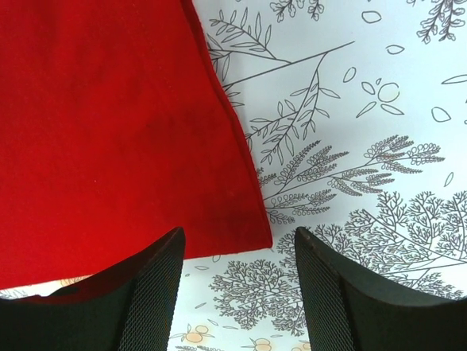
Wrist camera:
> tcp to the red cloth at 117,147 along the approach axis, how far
28 mm
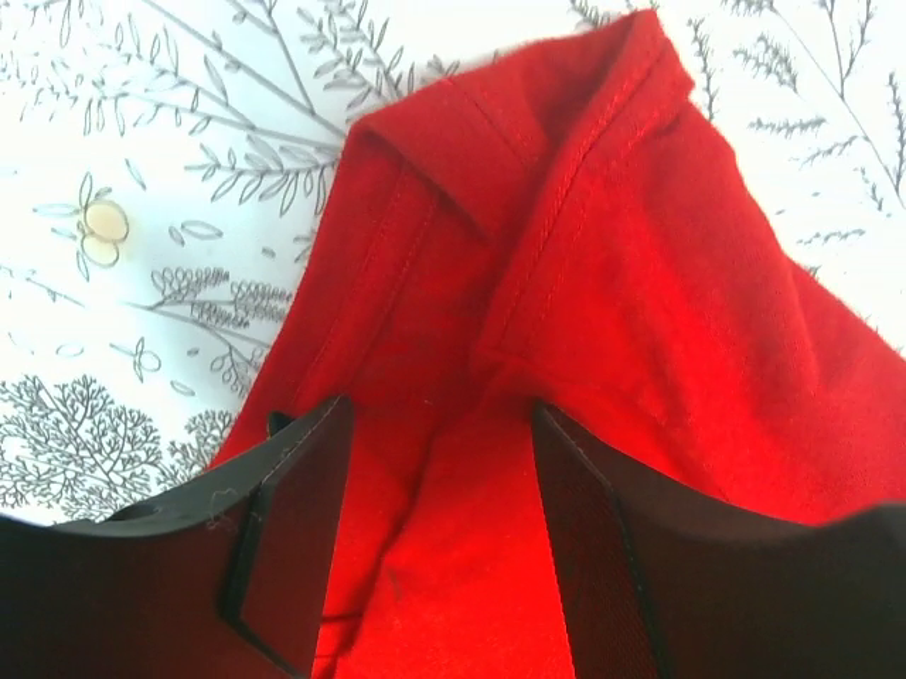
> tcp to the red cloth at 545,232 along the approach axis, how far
19 mm
